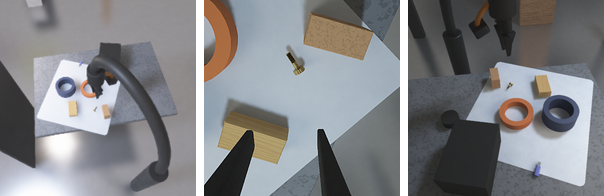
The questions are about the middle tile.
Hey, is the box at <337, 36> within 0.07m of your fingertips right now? no
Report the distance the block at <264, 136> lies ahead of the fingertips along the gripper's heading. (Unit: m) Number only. 0.133
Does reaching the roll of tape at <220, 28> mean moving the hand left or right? left
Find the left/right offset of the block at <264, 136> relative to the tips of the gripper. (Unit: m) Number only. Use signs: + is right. -0.042
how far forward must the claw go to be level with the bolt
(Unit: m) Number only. 0.145
